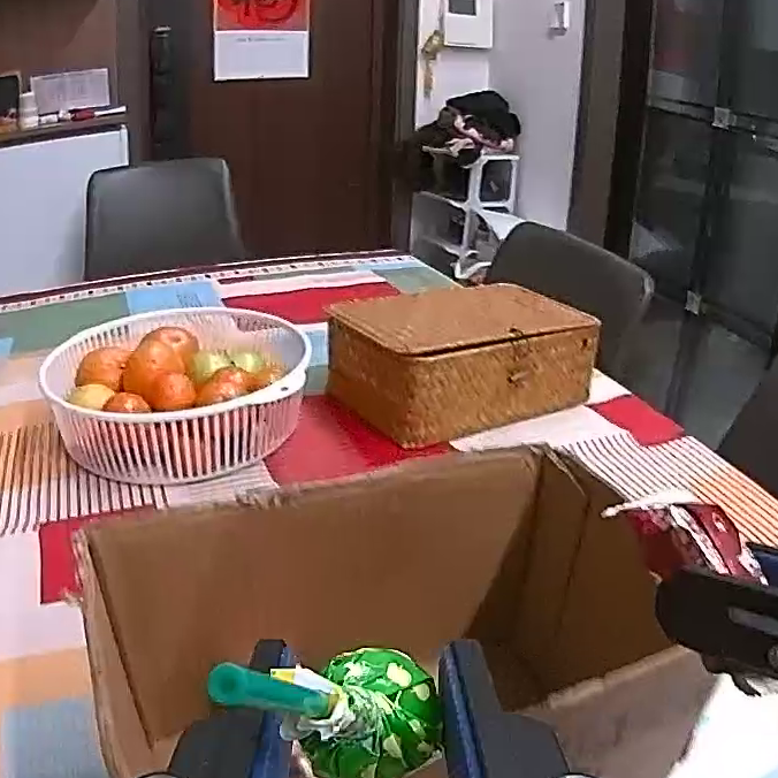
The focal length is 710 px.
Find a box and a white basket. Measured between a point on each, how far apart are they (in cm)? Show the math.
Box: at (447, 361), depth ≈ 61.4 cm
White basket: at (191, 444), depth ≈ 56.2 cm
Offset across the image ≈ 22.6 cm
Depth offset = 61.4 - 56.2 = 5.2 cm
Straight-line distance = √(offset across the image² + depth offset²) = √(22.6² + 5.2²) = 23.2 cm
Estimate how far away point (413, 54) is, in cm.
209.8
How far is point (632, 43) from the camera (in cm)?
160.0
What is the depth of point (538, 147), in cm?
203.4
